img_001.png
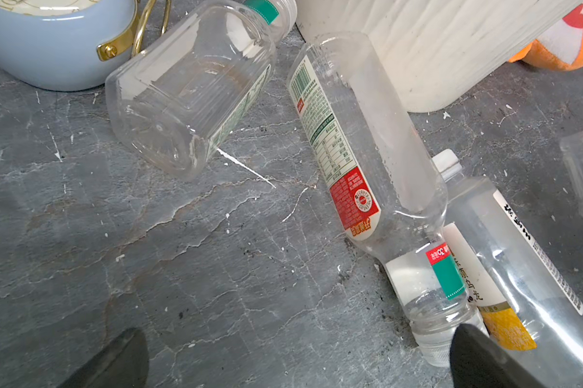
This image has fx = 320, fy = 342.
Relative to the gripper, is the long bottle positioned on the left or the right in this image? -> Right
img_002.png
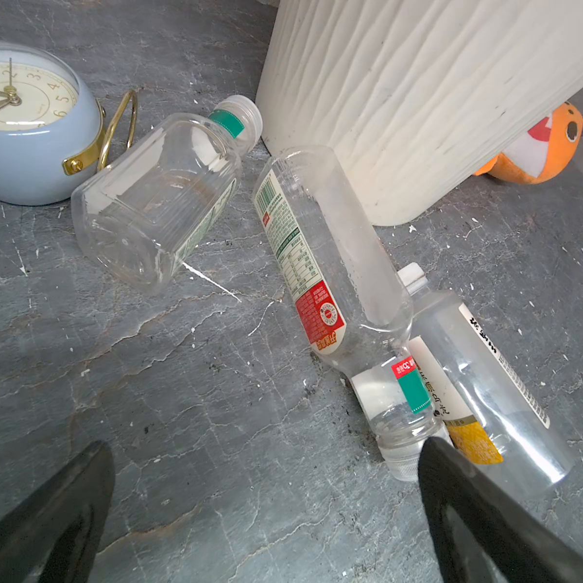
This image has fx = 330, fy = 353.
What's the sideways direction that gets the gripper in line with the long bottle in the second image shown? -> Left
